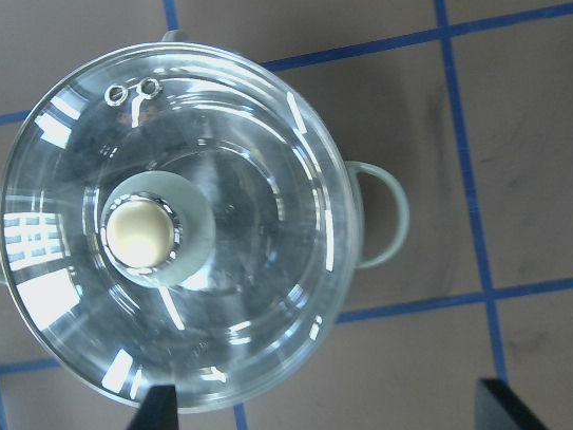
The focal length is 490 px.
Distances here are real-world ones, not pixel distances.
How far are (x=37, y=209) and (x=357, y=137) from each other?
0.877 feet

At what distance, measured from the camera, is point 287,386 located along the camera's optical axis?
0.46m

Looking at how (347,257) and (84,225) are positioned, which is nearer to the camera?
(347,257)

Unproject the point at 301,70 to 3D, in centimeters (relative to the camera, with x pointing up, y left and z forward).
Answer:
(13.2, -1.3, 44.3)

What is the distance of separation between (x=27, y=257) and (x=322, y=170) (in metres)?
0.21

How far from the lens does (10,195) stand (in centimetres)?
33.2

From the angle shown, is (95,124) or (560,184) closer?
(95,124)

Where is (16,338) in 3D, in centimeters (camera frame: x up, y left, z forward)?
(-12.2, 26.7, 48.4)

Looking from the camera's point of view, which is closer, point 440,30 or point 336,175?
point 336,175

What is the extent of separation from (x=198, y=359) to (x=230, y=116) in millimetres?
184

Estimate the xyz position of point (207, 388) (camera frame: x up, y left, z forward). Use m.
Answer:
(-0.117, 0.053, 0.331)

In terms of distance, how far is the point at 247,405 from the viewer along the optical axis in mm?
467

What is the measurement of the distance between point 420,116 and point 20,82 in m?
0.38

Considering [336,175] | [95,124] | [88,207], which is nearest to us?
[336,175]

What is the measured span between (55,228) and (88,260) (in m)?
0.03

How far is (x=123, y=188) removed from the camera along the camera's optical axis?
283 millimetres

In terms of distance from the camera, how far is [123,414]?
478 millimetres

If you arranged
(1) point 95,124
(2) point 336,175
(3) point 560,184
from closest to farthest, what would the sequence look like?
(2) point 336,175 → (1) point 95,124 → (3) point 560,184

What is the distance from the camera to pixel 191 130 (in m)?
0.39

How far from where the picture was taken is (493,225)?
43.6cm

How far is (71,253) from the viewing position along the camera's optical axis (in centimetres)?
36.5

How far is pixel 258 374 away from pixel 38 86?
347 mm

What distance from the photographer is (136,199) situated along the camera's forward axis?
0.27 meters
